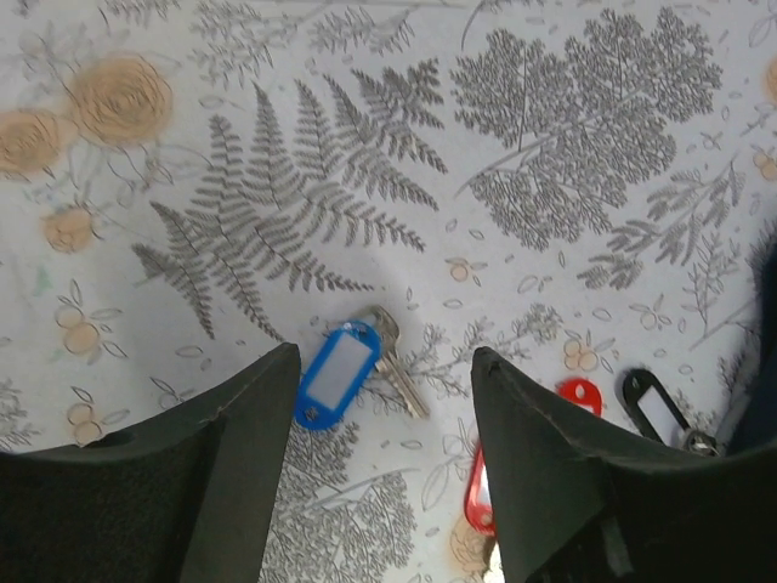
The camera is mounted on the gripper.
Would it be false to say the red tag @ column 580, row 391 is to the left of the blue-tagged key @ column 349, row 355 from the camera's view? yes
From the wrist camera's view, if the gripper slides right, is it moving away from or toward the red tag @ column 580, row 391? toward
